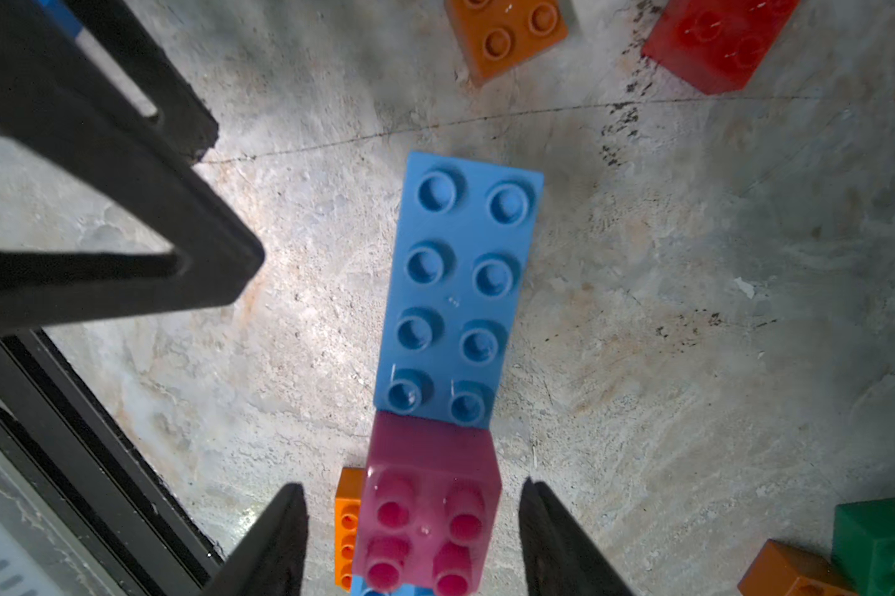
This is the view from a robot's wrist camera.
- Suppose the green brick located at (x=889, y=563) gets towed away from the pink brick located at (x=429, y=512). Which side of the green brick located at (x=889, y=563) is at the back, left or right?
A. right B. left
- B.
- If I want to set a napkin beside the pink brick located at (x=429, y=512) on the side away from the green brick located at (x=889, y=563), which side of the pink brick located at (x=429, y=512) is that in the image, right or left?
A. left B. right
- A.
- Stretching a string straight from the camera to each, which of the green brick located at (x=889, y=563) or the pink brick located at (x=429, y=512) needs more string?
A. the pink brick B. the green brick
- B.
